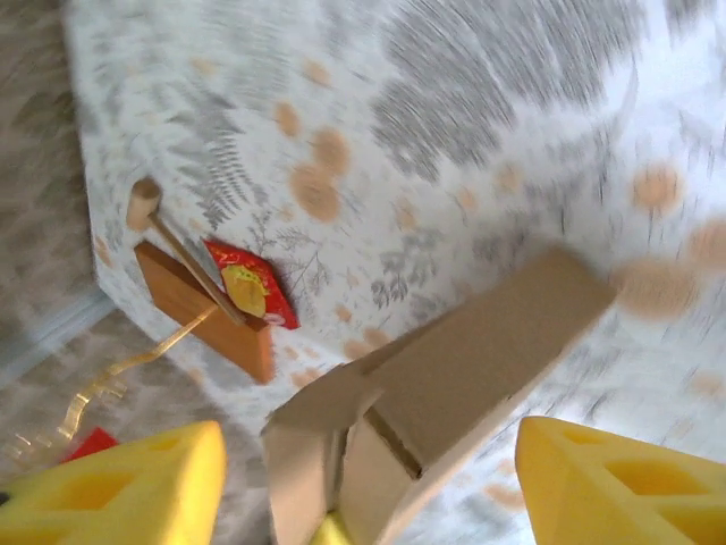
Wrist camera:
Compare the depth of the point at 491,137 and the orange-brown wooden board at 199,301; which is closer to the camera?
the point at 491,137

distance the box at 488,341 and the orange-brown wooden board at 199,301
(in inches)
approx. 16.7 inches

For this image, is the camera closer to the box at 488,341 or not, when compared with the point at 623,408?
yep

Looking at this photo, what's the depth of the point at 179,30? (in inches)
approx. 12.1 inches

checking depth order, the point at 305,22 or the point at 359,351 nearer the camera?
the point at 305,22

